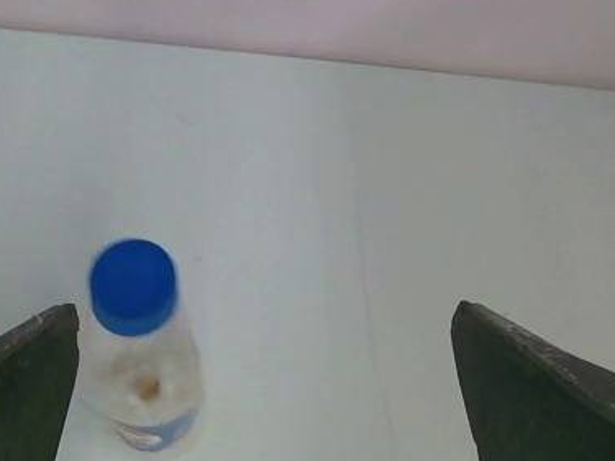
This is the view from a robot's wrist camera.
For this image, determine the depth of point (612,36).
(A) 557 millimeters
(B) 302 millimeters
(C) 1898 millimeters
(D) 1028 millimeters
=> A
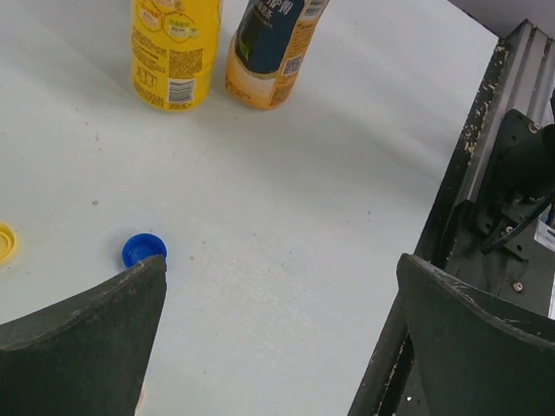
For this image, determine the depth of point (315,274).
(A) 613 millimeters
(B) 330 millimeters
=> B
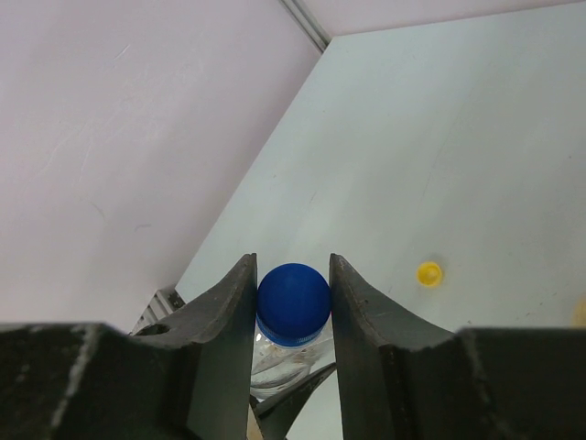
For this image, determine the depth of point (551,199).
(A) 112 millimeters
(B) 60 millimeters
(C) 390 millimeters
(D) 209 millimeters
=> C
